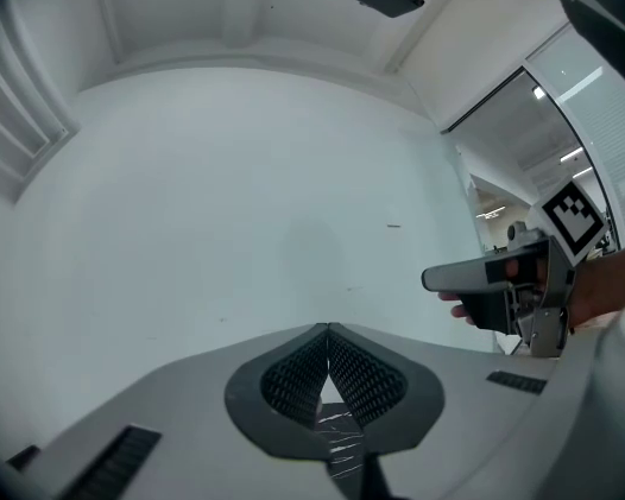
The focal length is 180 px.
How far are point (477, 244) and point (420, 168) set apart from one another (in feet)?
2.384

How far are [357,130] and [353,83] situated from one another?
0.807 m

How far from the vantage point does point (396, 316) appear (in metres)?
0.744

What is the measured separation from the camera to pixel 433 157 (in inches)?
41.06

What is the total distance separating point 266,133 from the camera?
2.381 ft

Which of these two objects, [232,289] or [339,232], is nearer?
[232,289]

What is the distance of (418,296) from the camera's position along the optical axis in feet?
2.609

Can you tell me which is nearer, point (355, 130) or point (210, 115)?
point (210, 115)

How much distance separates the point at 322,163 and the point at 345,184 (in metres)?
0.146

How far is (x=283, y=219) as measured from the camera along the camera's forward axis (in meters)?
0.689

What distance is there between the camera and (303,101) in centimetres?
81.1

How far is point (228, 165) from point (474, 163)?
7.644 feet

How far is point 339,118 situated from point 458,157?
1181 millimetres

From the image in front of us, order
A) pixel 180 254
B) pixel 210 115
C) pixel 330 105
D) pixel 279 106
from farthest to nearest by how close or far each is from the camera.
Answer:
1. pixel 330 105
2. pixel 279 106
3. pixel 210 115
4. pixel 180 254

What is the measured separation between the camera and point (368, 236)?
777 millimetres

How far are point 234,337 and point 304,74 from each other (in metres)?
1.628

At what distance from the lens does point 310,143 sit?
77.8 cm

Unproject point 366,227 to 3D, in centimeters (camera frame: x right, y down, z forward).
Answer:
(24.4, -10.2, 78.1)

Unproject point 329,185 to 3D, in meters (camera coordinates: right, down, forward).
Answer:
(0.075, -0.287, 0.767)

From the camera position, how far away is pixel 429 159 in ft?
3.351

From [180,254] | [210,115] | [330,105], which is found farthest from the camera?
[330,105]

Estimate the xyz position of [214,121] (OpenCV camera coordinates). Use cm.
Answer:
(-46.4, -58.2, 66.5)

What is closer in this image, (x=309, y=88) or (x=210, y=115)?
(x=210, y=115)
